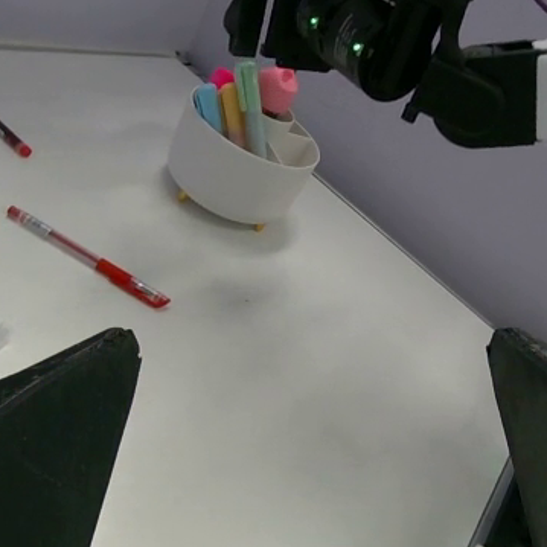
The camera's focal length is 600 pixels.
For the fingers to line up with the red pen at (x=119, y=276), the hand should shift 169 mm left.
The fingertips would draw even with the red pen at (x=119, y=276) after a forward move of 223 mm.
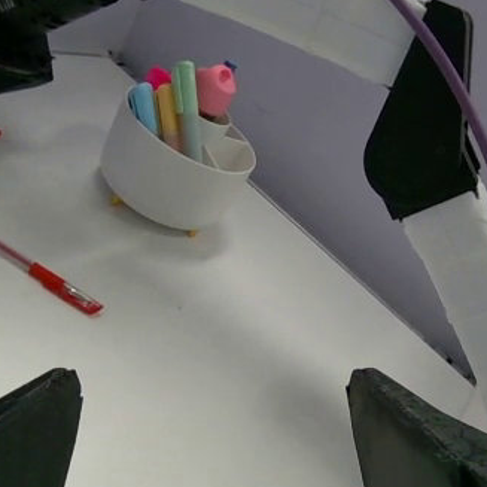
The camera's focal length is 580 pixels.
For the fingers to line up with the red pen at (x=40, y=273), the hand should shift 149 mm left.
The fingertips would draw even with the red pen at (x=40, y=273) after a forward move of 240 mm.
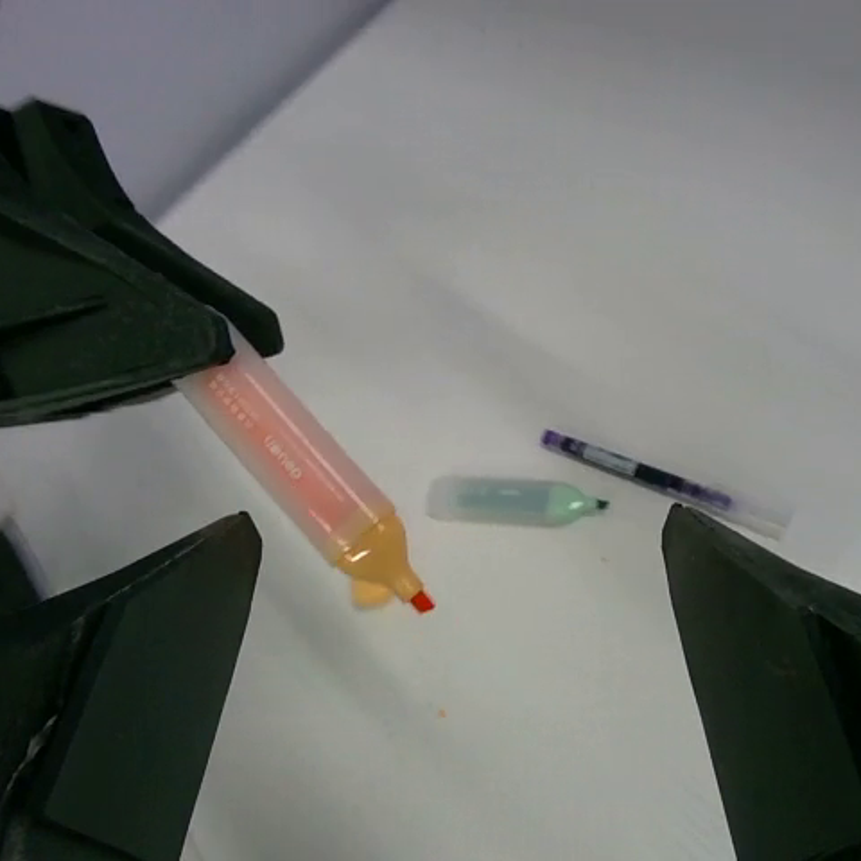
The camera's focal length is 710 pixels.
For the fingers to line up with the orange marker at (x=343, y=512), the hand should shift 31 mm left.
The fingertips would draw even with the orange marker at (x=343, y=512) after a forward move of 21 mm.
